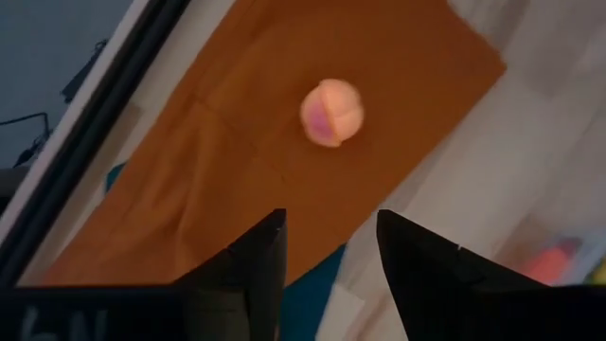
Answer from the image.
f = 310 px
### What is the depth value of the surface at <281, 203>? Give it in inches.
11.2in

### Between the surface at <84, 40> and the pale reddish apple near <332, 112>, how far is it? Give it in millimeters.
1181mm

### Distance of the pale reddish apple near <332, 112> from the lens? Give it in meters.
0.243m

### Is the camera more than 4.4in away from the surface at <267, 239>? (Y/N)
N

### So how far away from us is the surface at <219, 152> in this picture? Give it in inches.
10.2in

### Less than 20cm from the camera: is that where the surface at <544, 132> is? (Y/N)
N

